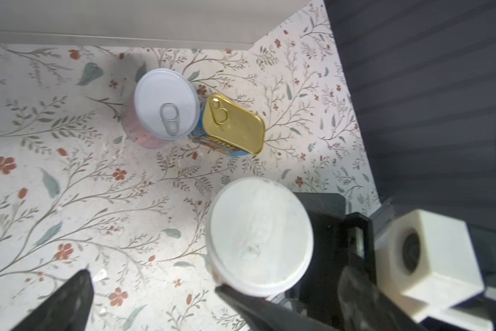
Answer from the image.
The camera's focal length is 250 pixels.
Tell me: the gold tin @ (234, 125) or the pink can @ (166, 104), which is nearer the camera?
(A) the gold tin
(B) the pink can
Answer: B
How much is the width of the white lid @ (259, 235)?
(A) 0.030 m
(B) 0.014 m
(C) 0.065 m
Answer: C
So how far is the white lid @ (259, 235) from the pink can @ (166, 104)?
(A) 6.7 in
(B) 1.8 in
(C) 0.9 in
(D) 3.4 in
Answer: A
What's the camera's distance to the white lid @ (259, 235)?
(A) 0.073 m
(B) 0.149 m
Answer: B
